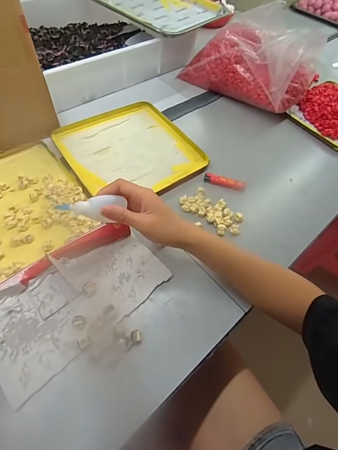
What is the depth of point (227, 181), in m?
0.547
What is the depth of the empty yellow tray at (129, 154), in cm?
58.6
